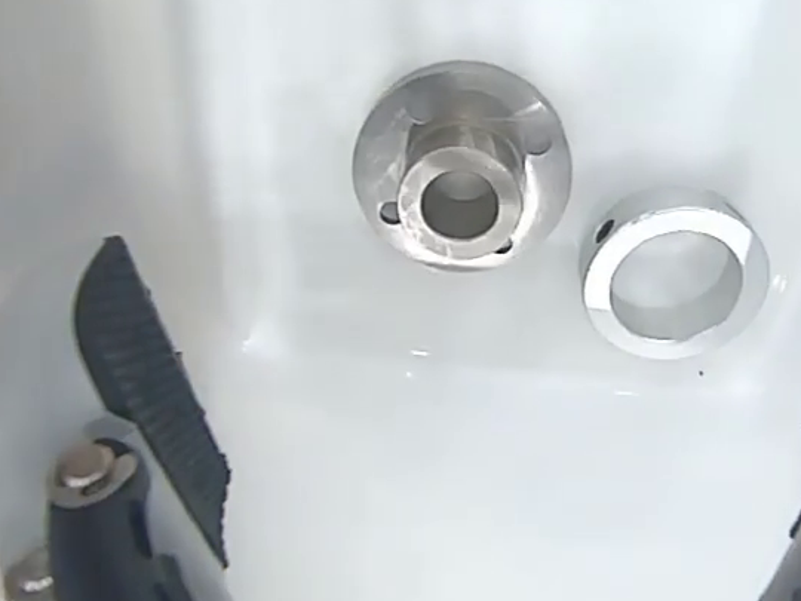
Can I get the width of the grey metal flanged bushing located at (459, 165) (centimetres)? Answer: I'd say 5.5 cm.
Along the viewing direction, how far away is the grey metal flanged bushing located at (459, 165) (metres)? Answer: That's 0.163 m.
